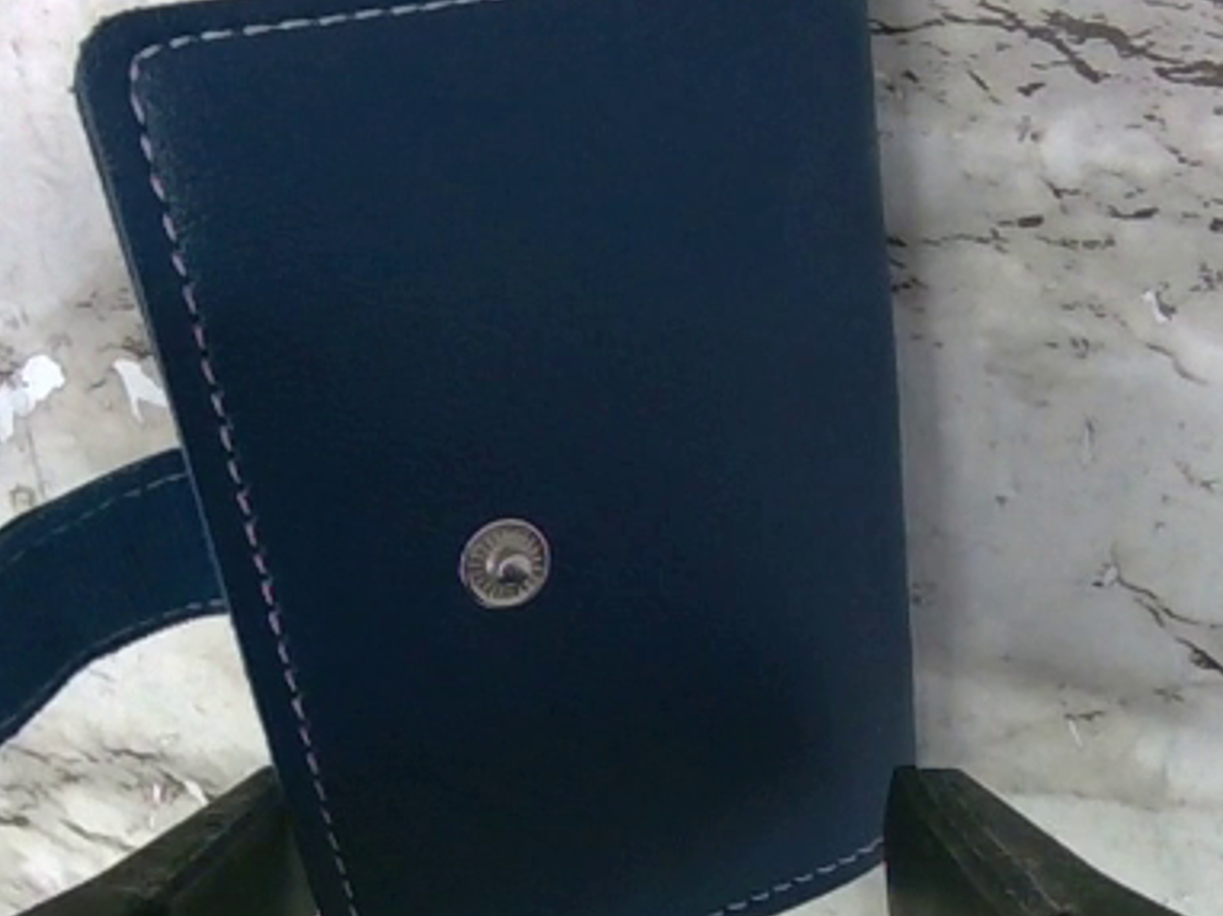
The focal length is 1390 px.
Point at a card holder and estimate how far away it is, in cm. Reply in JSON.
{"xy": [549, 453], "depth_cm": 13.0}
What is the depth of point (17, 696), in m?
0.134
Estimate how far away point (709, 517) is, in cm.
14.0
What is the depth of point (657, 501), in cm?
13.7
